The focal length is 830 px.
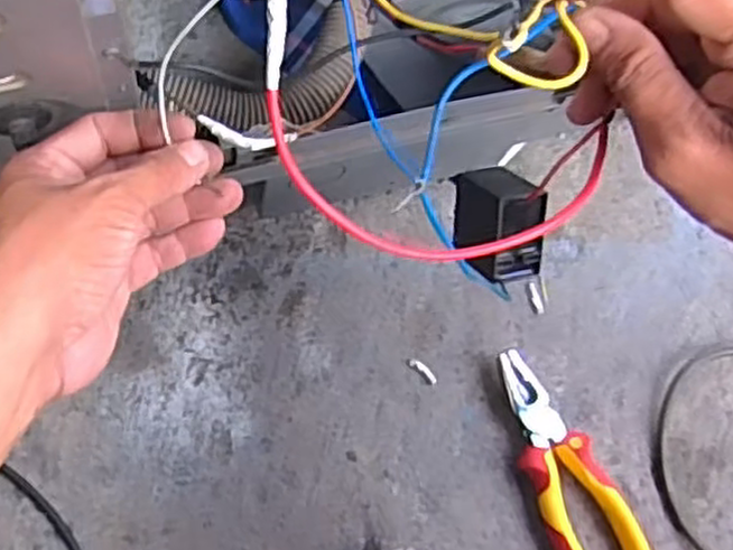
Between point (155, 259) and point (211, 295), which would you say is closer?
point (155, 259)

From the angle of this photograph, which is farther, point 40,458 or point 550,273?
point 550,273

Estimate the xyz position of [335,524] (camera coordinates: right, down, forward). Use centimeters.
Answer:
(-2.4, 17.3, 61.0)

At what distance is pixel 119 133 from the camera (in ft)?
1.17

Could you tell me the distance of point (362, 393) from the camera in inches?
25.06

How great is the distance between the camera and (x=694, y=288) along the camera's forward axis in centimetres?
69.6

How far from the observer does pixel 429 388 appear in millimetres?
645

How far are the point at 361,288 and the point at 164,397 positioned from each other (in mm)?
171

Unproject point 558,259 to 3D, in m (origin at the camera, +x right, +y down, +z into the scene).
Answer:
(0.147, -0.014, 0.686)

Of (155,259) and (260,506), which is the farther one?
(260,506)

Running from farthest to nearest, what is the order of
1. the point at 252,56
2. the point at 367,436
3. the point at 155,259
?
the point at 252,56
the point at 367,436
the point at 155,259

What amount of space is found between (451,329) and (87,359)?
38.3cm

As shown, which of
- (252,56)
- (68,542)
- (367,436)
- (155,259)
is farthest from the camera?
(252,56)

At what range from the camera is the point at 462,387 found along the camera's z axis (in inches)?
25.52

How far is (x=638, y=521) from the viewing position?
63.8 centimetres

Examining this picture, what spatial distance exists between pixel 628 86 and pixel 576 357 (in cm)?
38.4

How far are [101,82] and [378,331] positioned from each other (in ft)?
1.16

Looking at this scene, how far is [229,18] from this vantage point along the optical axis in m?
0.70

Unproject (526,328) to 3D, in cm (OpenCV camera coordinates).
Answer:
(11.8, 3.9, 67.0)

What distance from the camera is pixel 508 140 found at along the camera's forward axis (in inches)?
26.48

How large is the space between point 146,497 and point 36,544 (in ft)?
0.26

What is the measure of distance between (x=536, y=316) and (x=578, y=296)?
0.124ft

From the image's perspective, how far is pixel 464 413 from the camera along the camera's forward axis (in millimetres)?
645
